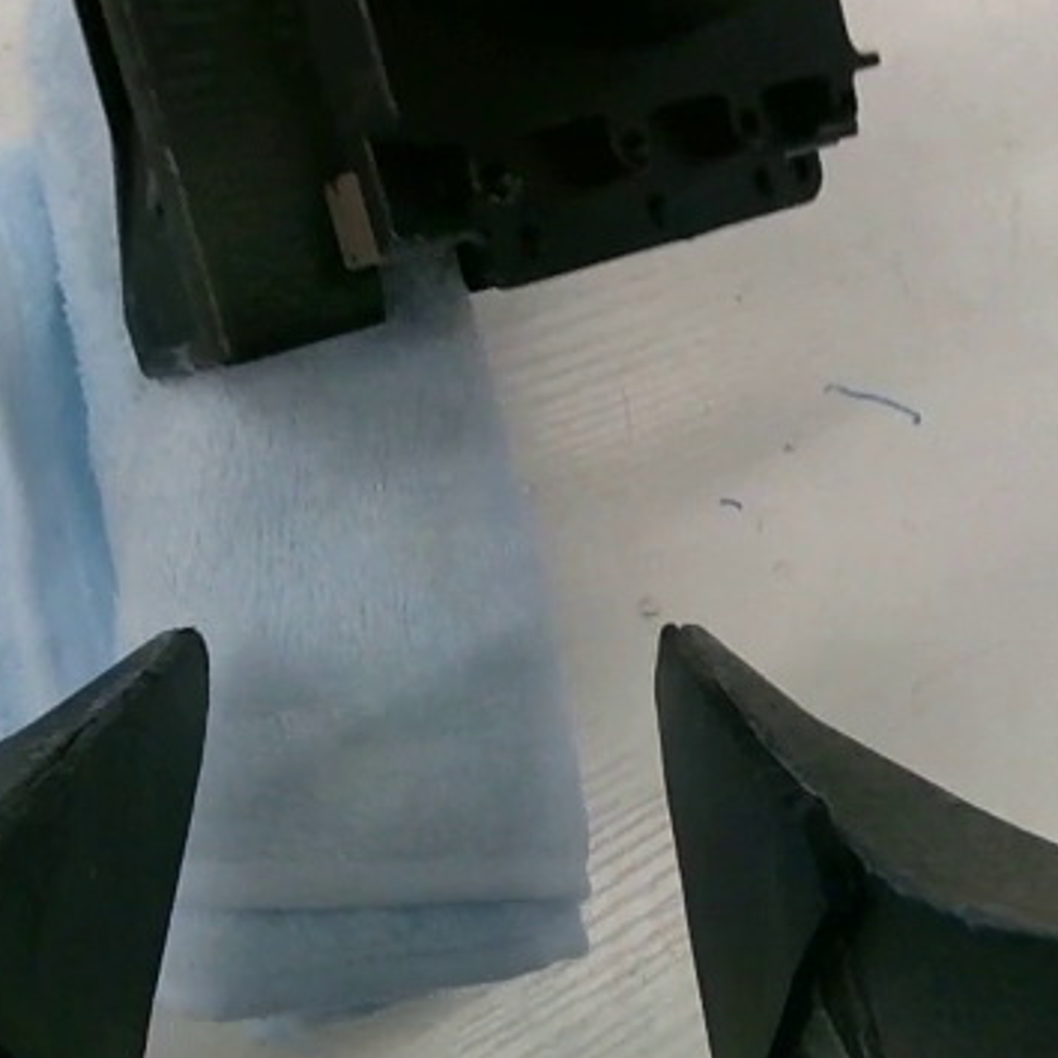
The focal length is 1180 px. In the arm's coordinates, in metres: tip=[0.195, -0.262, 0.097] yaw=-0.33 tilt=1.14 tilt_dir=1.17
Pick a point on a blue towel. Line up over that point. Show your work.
Blue towel: at (318, 506)
Going straight down, the gripper lands at: (382, 686)
Error right in the picture ≈ -0.011 m
Error up in the picture ≈ 0.026 m
Picture right, in the arm's axes = (cos(yaw), sin(yaw)) = (cos(-0.33), sin(-0.33)) = (0.946, -0.324)
Picture up, in the arm's axes = (-sin(yaw), cos(yaw)) = (0.324, 0.946)
Move = error right × picture right + error up × picture up = -0.011 × (0.946, -0.324) + 0.026 × (0.324, 0.946) = (-0.002, 0.028) m
Target = tip + move = (0.195, -0.262) + (-0.002, 0.028) = (0.193, -0.234) m
Distance to move = √((-0.002)² + 0.028²) = 0.028 m
Lined up before the move (within 0.02 m)? 0.028 ≥ 0.02, so no
